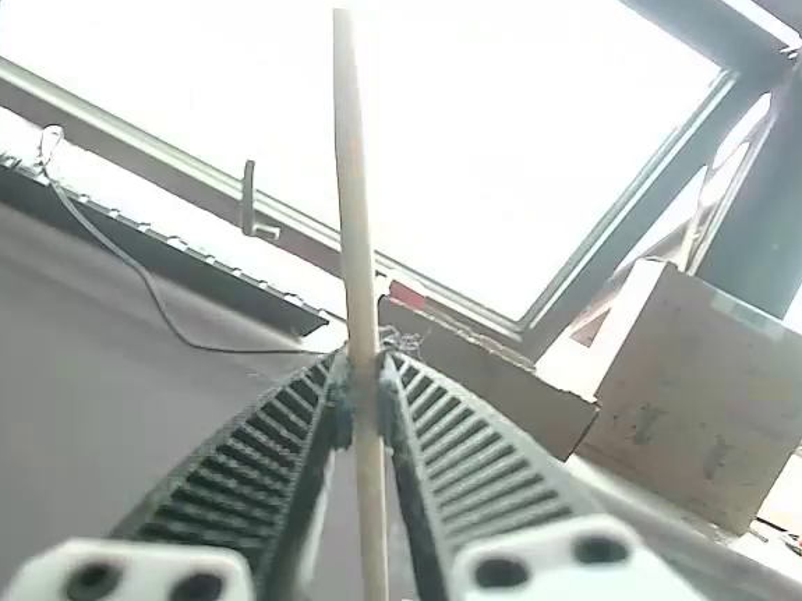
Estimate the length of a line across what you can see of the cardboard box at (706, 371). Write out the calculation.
Physical size ≈ 17.5 cm
Edges: (646, 487), (743, 303)
Size in pixels = √((743 - 646)² + (487 - 303)²) = 208 px
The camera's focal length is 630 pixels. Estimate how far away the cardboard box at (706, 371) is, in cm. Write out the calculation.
Depth = focal length · physical size / size in pixels = 630 · 17.5 / 208 = 53.0 cm
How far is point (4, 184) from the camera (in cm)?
39.4
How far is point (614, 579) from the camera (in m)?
0.070
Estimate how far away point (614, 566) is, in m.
0.072
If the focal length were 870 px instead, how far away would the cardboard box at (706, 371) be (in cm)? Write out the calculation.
Depth = focal length · physical size / size in pixels = 870 · 17.5 / 208 = 73.2 cm
